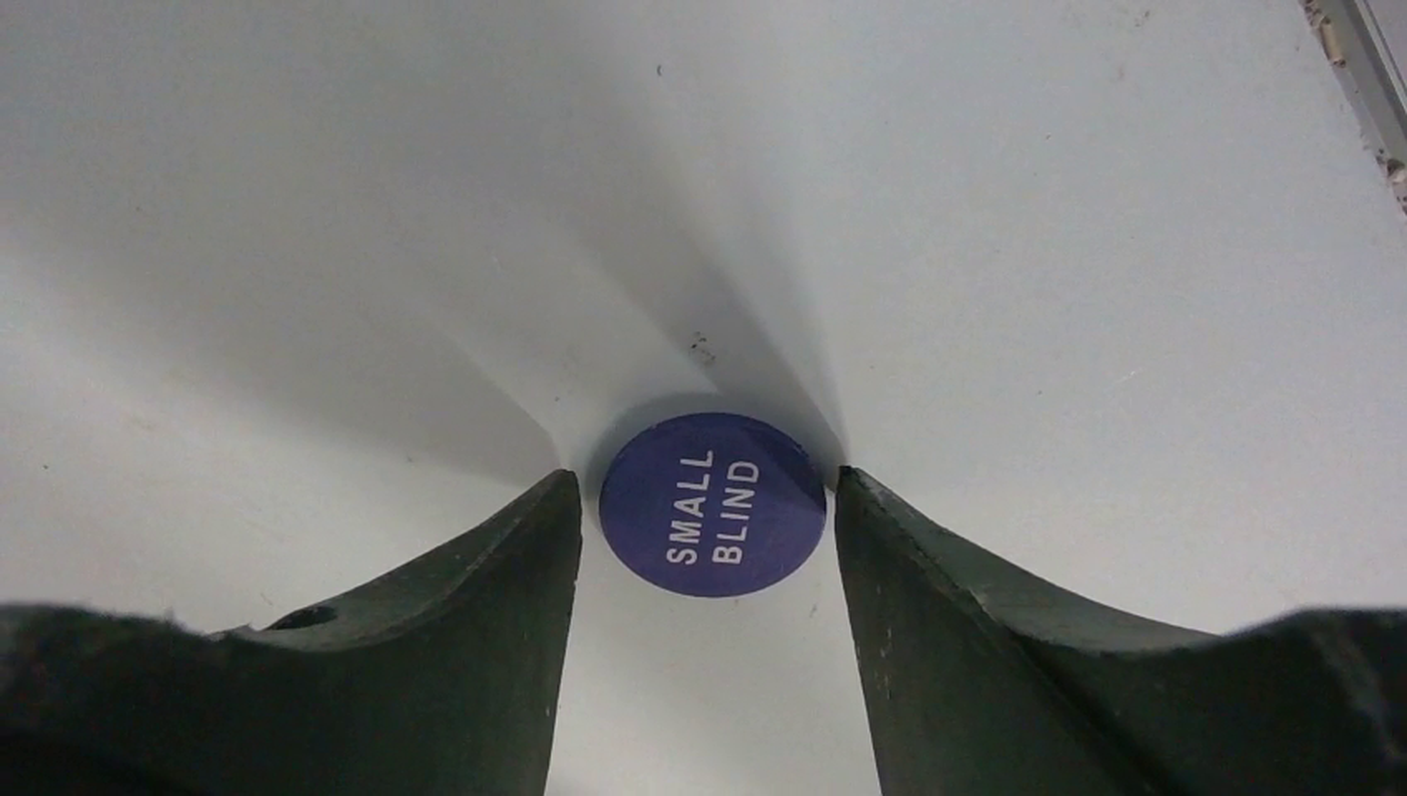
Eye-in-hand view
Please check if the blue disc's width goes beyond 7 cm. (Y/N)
N.
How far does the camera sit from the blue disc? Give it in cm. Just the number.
14.8
